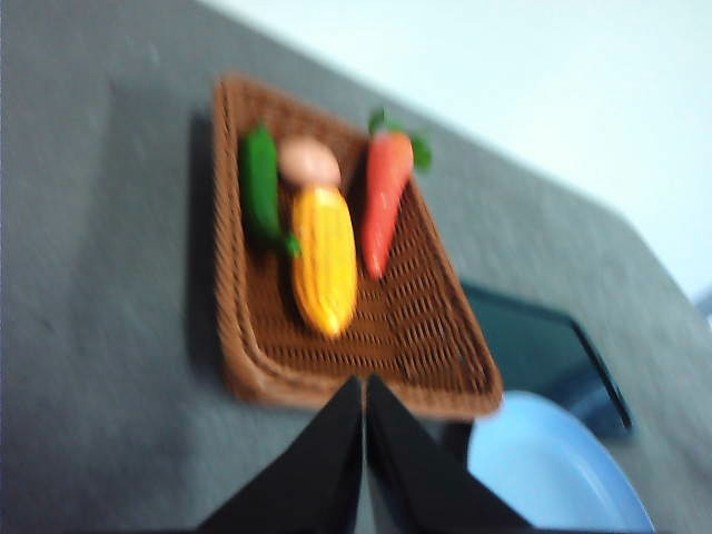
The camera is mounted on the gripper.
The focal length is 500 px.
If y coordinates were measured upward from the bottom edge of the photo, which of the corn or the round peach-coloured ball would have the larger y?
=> The round peach-coloured ball.
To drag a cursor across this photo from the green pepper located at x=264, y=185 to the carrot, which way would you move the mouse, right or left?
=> Right.
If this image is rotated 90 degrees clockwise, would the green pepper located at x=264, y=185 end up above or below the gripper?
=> Above.
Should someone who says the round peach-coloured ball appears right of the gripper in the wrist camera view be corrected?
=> Yes.
